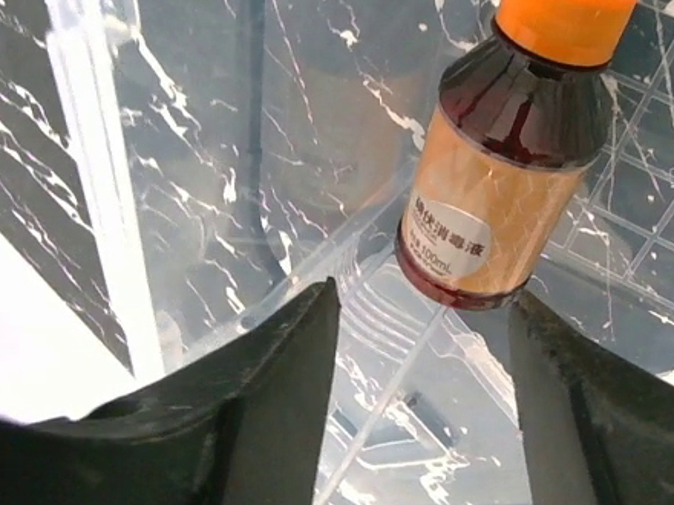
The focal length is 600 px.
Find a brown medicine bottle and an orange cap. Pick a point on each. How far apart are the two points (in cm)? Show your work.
Brown medicine bottle: pixel (520, 126), depth ≈ 13.9 cm
Orange cap: pixel (567, 0), depth ≈ 12.3 cm
Offset in the image plane ≈ 2.5 cm
Depth offset = 13.9 - 12.3 = 1.6 cm
Distance = sqrt(offset in the image plane^2 + depth offset^2) = sqrt(2.5^2 + 1.6^2) = 3.0 cm
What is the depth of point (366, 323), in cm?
28.7
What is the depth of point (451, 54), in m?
0.186
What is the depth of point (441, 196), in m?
0.158
